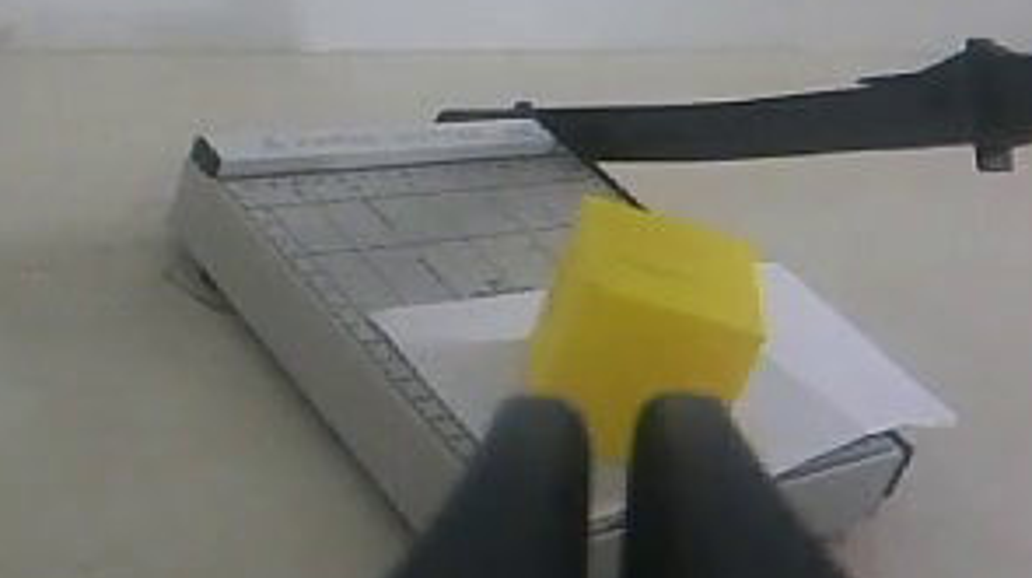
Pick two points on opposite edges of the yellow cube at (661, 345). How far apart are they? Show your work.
Actual size: about 6.6 cm
Edge pixels: (548, 303), (745, 376)
Size in pixels = sqrt((745 - 548)^2 + (376 - 303)^2) = 210 px
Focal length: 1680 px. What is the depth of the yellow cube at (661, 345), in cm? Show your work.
Depth = focal length * actual size / size in pixels = 1680 * 6.6 / 210 = 52.8 cm
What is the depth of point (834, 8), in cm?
105.3
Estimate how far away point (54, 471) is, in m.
0.507
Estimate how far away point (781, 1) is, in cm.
101.7
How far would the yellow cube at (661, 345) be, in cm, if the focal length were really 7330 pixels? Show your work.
Depth = focal length * actual size / size in pixels = 7330 * 6.6 / 210 = 230.4 cm
